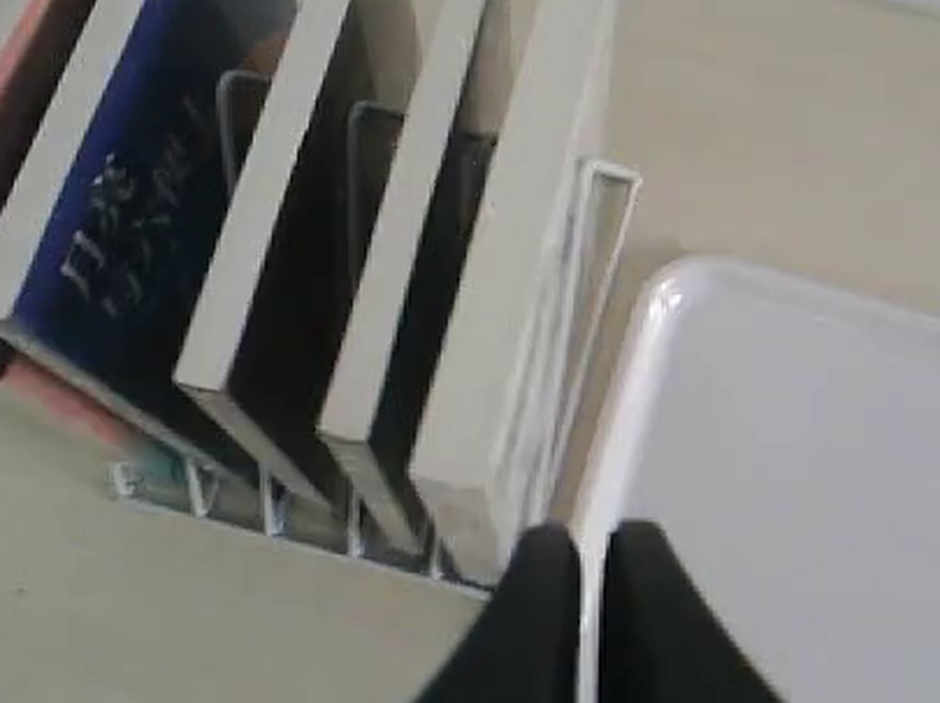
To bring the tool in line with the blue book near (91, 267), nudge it left.
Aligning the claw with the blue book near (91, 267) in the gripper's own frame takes 12.7 cm to the left and 2.2 cm down.
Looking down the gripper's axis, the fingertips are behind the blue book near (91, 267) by 17.6 cm.
